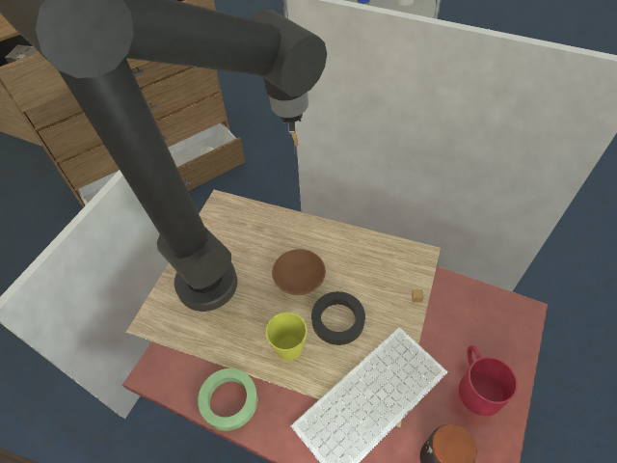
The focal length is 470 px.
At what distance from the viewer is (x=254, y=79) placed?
2.528 meters

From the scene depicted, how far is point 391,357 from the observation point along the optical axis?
3.119ft

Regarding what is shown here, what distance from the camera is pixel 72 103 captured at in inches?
63.90

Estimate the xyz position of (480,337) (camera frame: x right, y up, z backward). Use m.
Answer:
(0.363, -0.223, -0.990)

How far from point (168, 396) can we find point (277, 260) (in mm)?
364

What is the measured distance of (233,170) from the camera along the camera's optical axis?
2133 mm

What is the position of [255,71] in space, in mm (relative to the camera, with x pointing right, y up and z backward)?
(-84, 256, -752)

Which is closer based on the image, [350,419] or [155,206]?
[155,206]

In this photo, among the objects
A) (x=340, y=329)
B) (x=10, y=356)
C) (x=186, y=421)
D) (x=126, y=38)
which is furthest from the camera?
(x=10, y=356)

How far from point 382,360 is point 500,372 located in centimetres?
22.6

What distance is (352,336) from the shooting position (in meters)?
0.973

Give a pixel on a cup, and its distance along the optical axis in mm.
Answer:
(286, 335), 997 mm

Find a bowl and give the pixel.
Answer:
(298,272)

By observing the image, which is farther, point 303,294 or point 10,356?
point 10,356

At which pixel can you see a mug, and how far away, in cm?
(487, 384), 92.7 cm

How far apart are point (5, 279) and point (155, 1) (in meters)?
1.653

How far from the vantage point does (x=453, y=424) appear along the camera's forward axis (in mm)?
778

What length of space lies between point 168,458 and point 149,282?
546 mm

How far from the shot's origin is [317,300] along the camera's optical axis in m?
1.024

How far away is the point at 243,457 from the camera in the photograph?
1.421m
